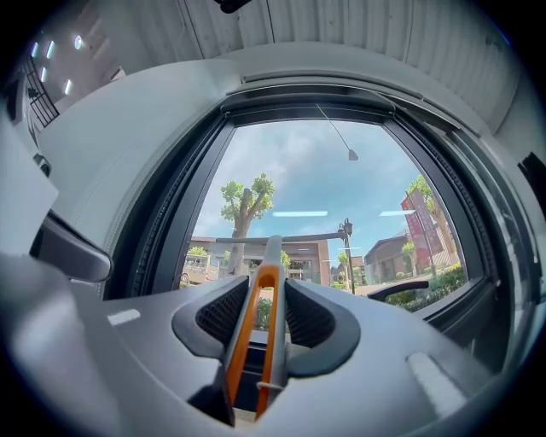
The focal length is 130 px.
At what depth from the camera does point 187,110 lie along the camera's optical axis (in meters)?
0.335

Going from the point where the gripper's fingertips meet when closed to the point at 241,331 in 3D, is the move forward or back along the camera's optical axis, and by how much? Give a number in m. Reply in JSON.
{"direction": "back", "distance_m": 0.044}

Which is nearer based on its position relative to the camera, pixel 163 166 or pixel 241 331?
pixel 241 331

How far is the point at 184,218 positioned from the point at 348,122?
0.746m

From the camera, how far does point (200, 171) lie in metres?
0.343

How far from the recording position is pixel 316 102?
419 millimetres

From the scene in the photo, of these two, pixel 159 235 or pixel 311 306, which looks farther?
pixel 159 235

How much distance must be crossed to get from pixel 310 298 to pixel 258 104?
65.6 centimetres

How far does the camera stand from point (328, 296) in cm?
6.2

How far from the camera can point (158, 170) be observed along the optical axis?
257mm

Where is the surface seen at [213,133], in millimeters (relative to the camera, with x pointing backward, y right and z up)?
(-406, -209, 303)

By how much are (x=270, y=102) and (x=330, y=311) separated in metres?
0.657

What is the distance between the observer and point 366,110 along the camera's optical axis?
1.281 ft

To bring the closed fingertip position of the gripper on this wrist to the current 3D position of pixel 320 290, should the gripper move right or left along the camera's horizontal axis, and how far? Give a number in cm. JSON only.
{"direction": "right", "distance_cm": 3.9}

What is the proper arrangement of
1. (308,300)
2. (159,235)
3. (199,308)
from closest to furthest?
(199,308) < (308,300) < (159,235)

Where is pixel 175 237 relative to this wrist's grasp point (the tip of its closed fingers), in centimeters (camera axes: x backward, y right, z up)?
(-14.2, -20.6, 0.3)

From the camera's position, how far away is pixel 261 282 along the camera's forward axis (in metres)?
0.101

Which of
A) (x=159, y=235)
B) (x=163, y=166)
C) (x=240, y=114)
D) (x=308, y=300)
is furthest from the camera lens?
(x=240, y=114)

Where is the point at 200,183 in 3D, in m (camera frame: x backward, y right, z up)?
(-0.341, -0.204, 0.094)

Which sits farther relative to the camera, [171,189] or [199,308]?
[171,189]

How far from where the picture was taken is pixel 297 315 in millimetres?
75

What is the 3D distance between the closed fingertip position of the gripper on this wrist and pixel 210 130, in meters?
0.507

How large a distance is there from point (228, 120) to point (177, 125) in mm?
256

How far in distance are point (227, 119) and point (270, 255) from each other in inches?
24.72

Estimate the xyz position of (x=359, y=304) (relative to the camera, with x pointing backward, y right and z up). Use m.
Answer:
(-0.050, 0.045, -0.045)

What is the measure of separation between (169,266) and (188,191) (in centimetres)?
18.7

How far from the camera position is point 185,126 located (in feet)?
1.130
